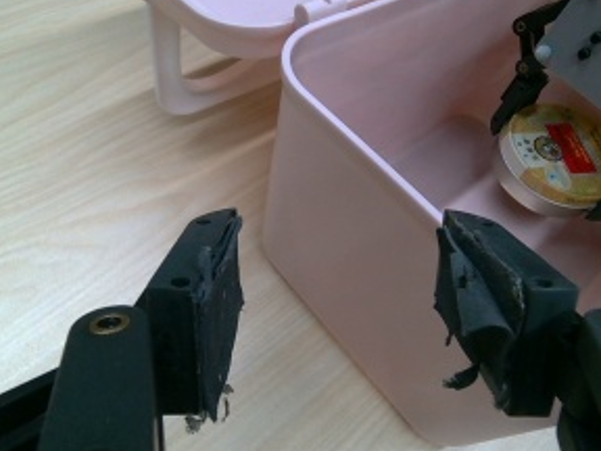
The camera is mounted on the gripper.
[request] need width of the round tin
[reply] 0.065 m
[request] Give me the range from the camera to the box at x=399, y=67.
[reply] 0.230 m
